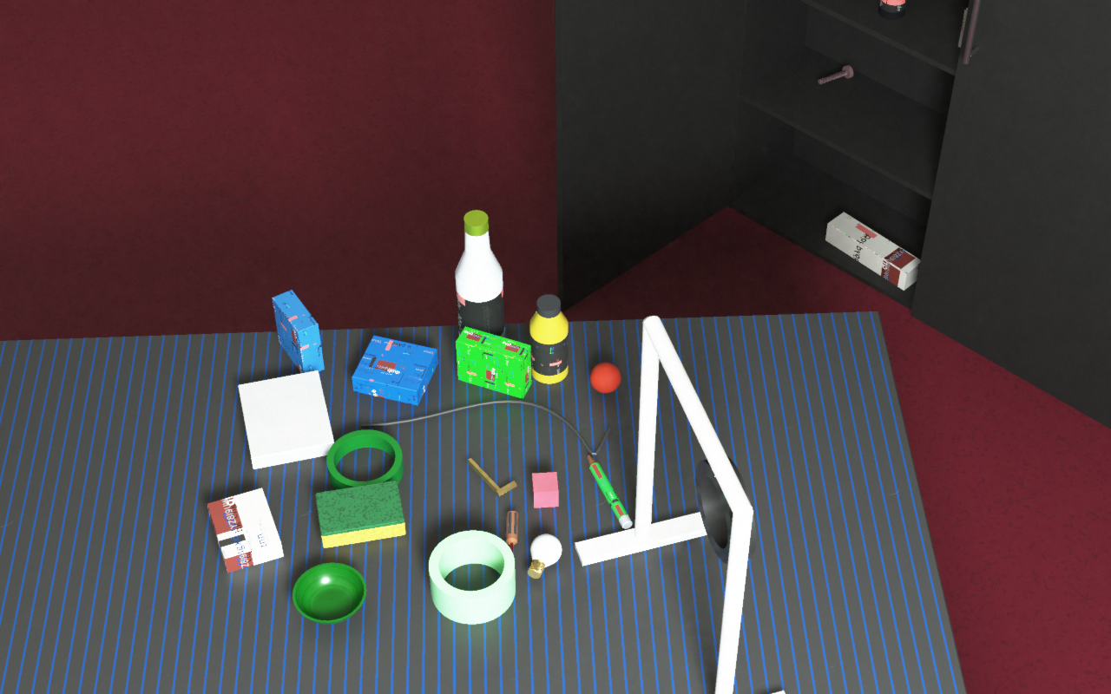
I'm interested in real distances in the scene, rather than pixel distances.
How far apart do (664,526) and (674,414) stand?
0.192 metres

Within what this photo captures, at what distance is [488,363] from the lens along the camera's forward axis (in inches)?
92.13

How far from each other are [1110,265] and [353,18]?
1.789m

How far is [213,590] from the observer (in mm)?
2155

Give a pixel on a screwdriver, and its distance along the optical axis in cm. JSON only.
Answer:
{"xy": [512, 528], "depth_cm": 219.7}

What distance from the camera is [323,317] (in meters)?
3.351

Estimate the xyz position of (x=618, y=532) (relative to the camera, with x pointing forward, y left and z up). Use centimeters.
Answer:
(219.6, -7.5, -22.2)

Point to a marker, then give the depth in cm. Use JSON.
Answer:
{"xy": [609, 494], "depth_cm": 223.5}

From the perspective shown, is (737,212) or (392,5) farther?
(392,5)

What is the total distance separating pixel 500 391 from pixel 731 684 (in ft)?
1.887

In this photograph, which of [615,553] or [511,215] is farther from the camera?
[511,215]

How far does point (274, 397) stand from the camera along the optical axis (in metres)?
2.337

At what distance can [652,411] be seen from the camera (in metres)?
2.020

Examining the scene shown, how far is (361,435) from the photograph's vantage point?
7.514 ft

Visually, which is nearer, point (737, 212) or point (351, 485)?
point (351, 485)

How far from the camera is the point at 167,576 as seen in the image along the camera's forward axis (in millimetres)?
2169

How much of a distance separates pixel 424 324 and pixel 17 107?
3.536 feet

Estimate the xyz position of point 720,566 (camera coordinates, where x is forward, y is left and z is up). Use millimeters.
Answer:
(2175, -196, -260)

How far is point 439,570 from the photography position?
2130mm
